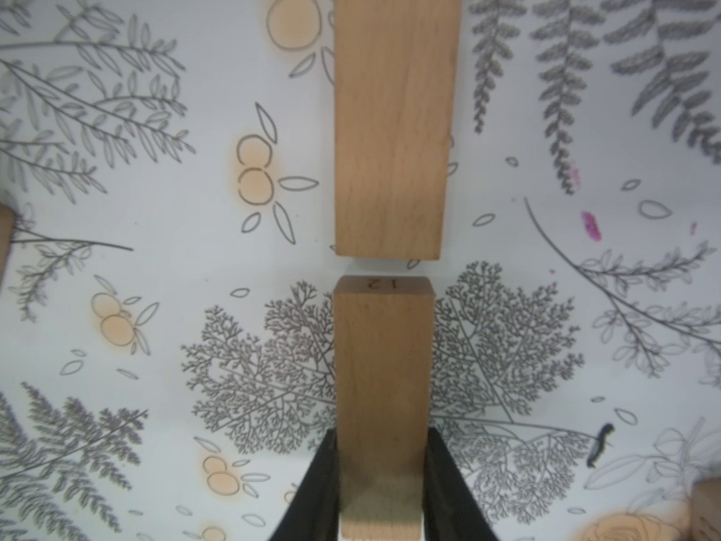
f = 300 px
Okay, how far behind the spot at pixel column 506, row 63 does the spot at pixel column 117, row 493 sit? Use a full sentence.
The front-to-back separation from the spot at pixel column 506, row 63 back to the spot at pixel column 117, row 493 is 44 mm.
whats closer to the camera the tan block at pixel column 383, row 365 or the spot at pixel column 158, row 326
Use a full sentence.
In this photo, of the tan block at pixel column 383, row 365 and the spot at pixel column 158, row 326, the one closer to the camera is the tan block at pixel column 383, row 365.
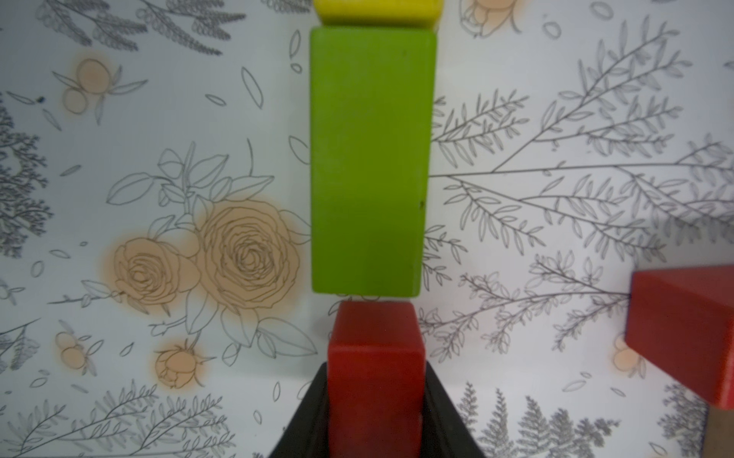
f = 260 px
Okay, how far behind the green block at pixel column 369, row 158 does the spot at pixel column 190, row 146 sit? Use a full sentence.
The front-to-back separation from the green block at pixel column 369, row 158 back to the spot at pixel column 190, row 146 is 29 mm.
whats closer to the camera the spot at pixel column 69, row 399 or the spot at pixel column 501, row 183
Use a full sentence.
In this photo, of the spot at pixel column 69, row 399 and the spot at pixel column 501, row 183, the one closer to the camera is the spot at pixel column 501, row 183.
